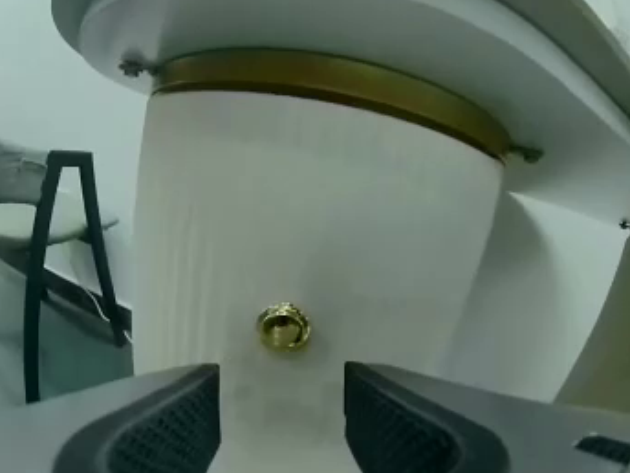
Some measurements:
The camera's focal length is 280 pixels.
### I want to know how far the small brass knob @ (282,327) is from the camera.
14.7 cm

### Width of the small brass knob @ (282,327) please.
2.8 cm

